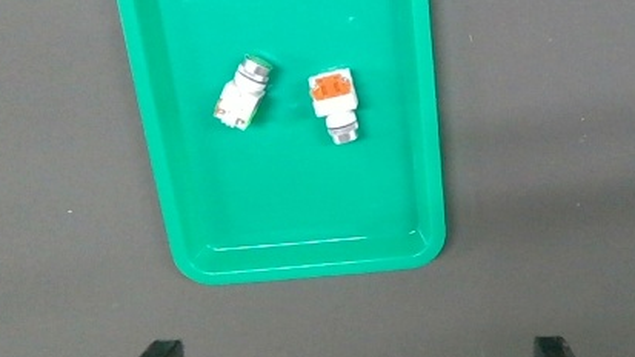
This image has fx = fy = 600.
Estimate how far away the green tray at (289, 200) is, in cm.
53.5
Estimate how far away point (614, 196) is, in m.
0.589
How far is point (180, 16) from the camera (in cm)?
53.5
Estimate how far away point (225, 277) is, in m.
0.582
